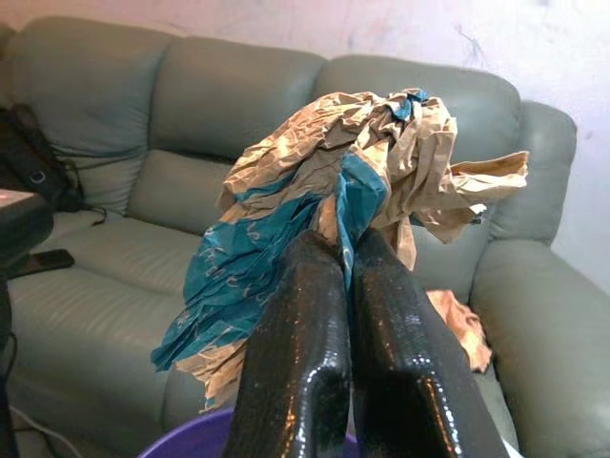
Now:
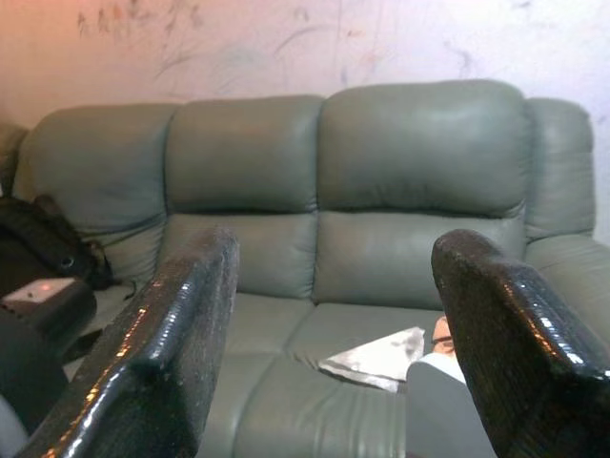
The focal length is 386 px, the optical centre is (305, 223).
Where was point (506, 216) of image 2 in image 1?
hidden
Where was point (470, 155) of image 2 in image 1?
[455, 145]
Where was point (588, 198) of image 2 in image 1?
[555, 209]
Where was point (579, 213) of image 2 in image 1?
[544, 221]
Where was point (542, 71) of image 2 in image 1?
[545, 75]
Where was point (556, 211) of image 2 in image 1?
[523, 215]
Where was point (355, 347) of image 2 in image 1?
hidden
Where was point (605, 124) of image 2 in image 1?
[591, 140]
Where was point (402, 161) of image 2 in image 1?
hidden
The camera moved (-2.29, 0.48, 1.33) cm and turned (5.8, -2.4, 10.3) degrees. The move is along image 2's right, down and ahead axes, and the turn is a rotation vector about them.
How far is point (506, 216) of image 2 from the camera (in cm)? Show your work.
Same point in image 1: hidden, so can't triangulate
Depth by eye ~ 90.6 cm
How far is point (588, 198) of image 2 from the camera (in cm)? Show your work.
Same point in image 1: (555, 209)
Lens distortion: small
Without the rotation = (555, 209) rotated by (-5.8, 2.4, -10.3) degrees = (574, 201)
Shift in x = 574 - 588 = -14 px
Pixels from centre = 574 - 305 = 269 px
Depth = (focal length * move right - pixels from centre * move ahead) / shift = (386 * (-2.29) - 269 * 1.33) / (-14) = (-883.94 - 357.77) / (-14) = -1241.71 / (-14) = 88.7 cm
